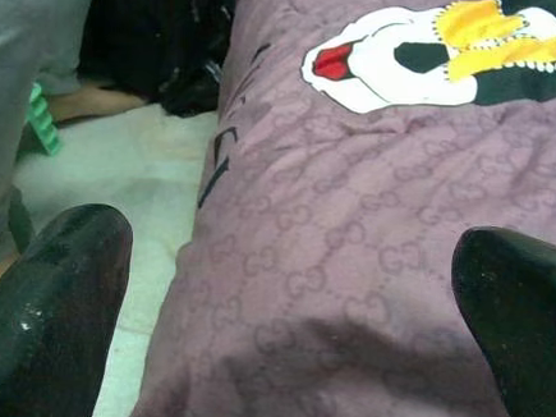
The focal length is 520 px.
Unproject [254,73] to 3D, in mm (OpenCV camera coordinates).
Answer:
(-18, -100, 386)

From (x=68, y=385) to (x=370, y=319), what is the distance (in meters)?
0.128

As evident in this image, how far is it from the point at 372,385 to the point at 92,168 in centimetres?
85.8

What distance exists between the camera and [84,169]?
943 mm

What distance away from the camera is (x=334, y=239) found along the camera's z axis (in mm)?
207

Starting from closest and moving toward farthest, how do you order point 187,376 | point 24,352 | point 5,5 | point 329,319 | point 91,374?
1. point 24,352
2. point 91,374
3. point 329,319
4. point 187,376
5. point 5,5

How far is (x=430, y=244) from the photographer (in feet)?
0.639

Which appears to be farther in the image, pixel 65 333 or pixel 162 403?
pixel 162 403

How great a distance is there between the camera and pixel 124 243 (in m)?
0.099

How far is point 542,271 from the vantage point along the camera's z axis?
0.250 ft

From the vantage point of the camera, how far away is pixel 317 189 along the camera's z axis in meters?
0.233

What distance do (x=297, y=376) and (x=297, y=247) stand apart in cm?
5.0

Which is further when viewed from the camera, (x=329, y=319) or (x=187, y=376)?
(x=187, y=376)

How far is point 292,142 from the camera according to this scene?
0.279 metres

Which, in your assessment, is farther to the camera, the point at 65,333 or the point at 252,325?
the point at 252,325

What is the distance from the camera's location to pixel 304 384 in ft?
0.643

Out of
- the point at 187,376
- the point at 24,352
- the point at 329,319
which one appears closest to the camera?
the point at 24,352

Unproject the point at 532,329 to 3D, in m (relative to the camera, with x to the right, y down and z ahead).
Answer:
(0.037, 0.018, 0.077)

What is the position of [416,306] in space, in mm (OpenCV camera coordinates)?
(47, 34, 179)

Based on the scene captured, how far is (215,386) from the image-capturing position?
20.5cm

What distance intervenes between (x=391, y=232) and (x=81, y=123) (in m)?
0.975

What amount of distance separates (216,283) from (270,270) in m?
0.030

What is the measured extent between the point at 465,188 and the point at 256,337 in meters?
0.105
